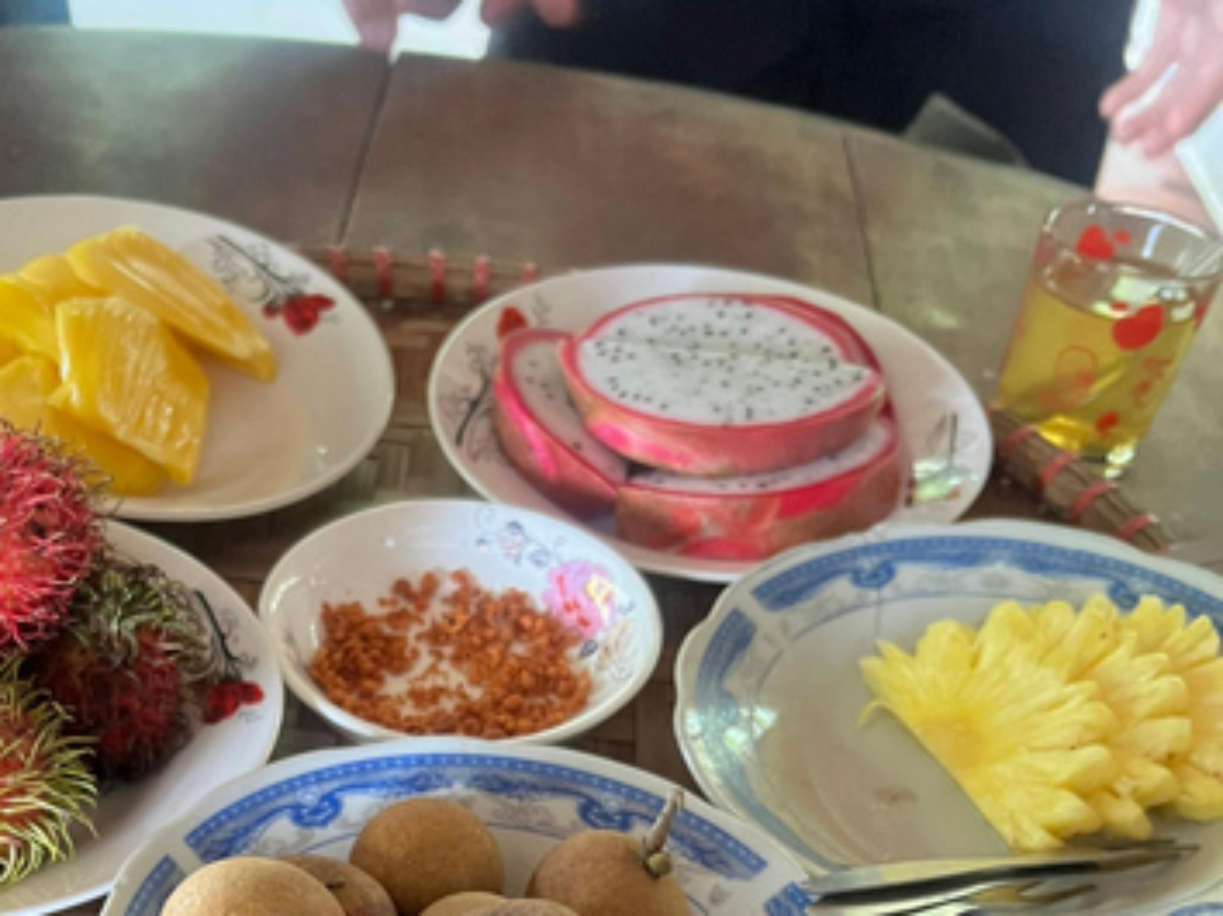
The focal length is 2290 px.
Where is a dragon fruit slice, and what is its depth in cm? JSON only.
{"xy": [723, 381], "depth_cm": 70.1}
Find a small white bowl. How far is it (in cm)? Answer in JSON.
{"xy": [492, 568], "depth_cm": 67.6}
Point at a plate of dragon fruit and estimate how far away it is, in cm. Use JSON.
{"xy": [706, 413], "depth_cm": 68.5}
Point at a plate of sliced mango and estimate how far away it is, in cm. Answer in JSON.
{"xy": [122, 350], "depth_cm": 68.0}
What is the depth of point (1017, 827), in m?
0.589
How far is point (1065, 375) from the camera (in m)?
0.730
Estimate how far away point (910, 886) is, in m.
0.557
